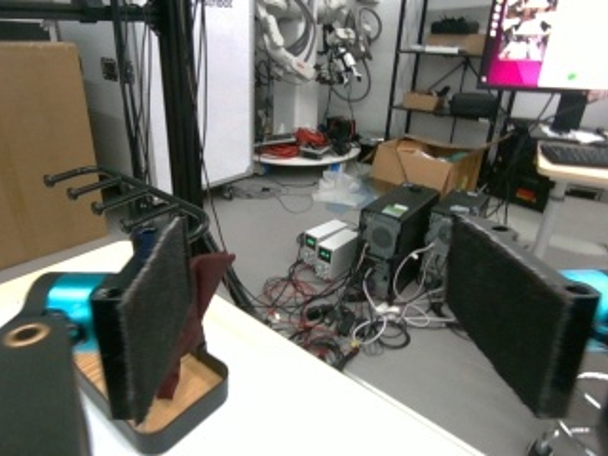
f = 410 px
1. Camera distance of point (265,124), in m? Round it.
3.2 m
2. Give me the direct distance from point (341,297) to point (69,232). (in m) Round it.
1.3 m
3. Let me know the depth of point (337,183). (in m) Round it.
2.8 m
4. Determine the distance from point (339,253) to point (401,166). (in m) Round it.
1.1 m
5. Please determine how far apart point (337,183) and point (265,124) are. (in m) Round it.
0.8 m
